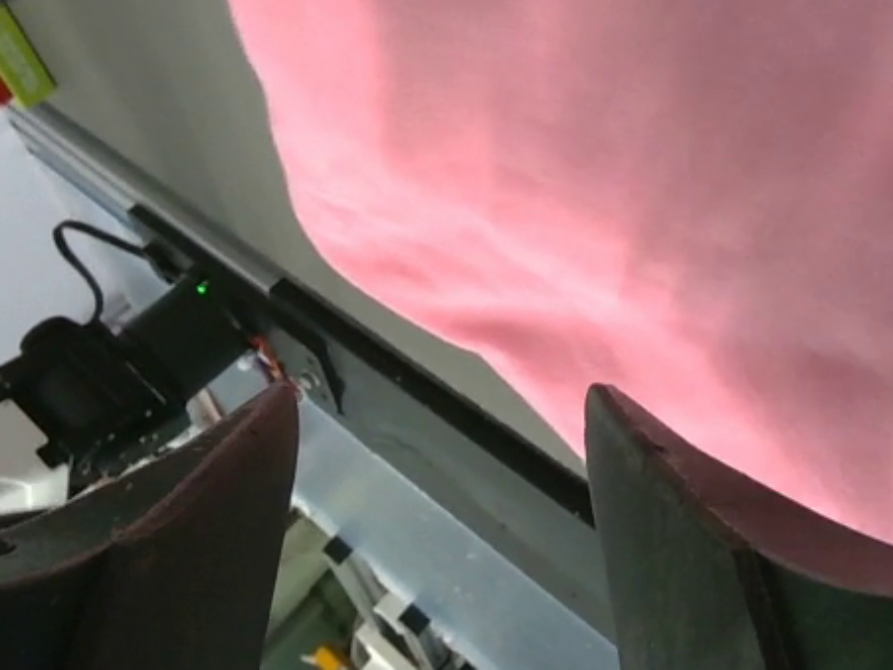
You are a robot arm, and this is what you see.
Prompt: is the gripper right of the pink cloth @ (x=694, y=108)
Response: no

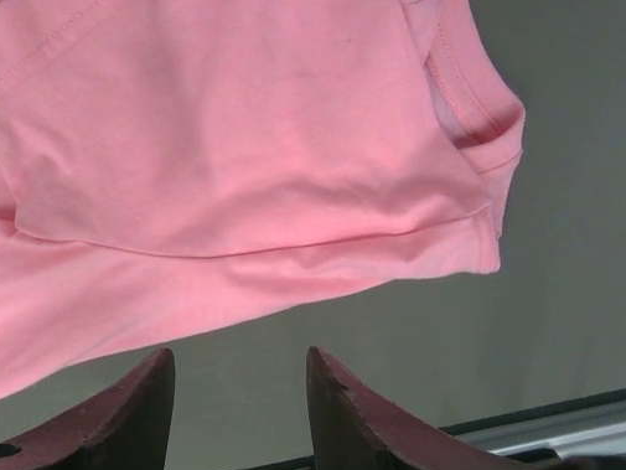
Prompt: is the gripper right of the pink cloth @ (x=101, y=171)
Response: yes

